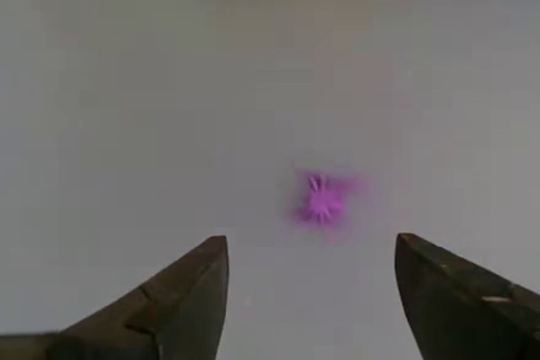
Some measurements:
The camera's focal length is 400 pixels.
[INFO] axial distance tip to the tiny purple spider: 5.0 cm.
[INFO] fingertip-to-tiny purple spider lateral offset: Right 0.9 cm.
